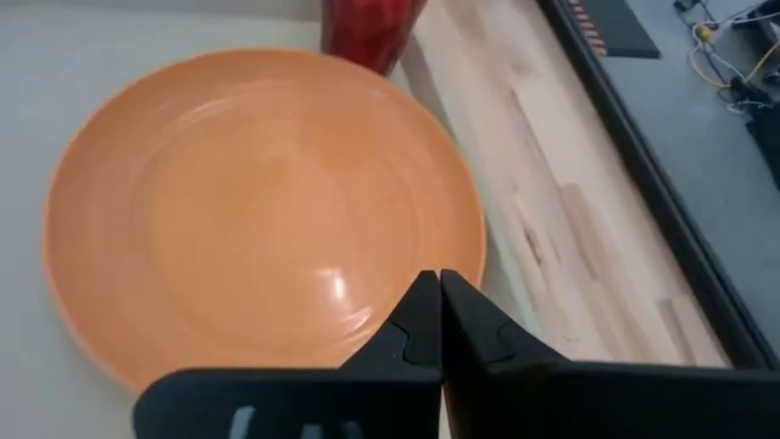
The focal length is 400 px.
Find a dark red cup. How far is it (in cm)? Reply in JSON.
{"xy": [367, 24], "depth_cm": 28.7}
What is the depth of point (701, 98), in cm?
217.1
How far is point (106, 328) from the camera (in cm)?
18.3
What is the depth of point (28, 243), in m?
0.21
